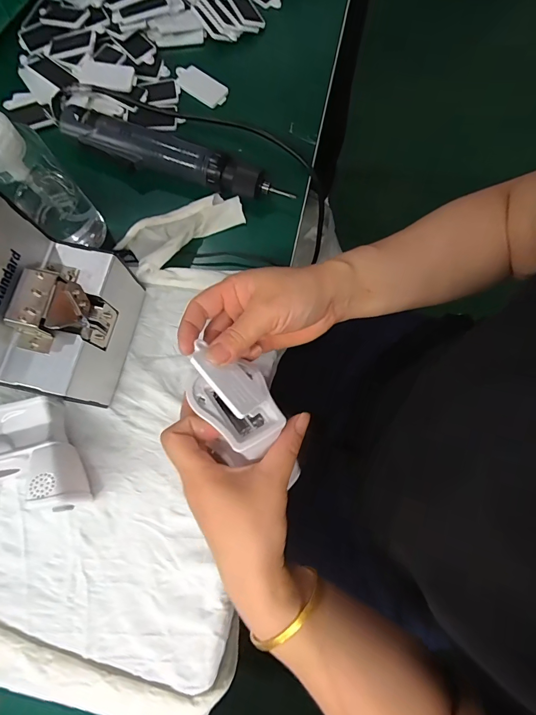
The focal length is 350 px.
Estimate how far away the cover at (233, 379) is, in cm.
27.1
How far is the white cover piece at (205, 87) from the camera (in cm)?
42.6
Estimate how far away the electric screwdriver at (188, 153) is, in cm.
38.4
